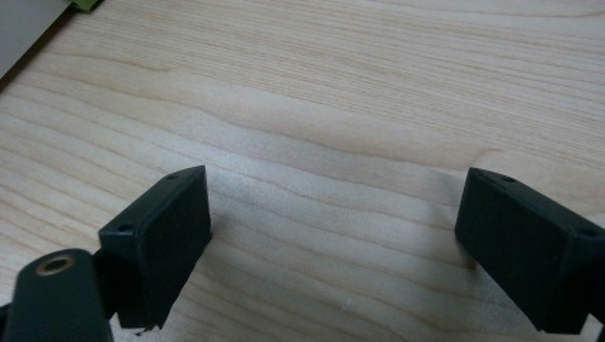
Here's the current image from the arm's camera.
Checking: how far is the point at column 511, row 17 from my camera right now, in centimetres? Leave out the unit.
14.8
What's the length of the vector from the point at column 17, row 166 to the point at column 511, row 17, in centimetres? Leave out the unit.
22.0
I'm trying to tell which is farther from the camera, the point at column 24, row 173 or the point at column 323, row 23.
point at column 323, row 23
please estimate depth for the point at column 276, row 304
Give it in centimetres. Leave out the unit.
9.1
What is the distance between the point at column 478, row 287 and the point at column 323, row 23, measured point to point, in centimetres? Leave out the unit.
12.6
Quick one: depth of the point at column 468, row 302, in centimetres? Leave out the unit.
9.0
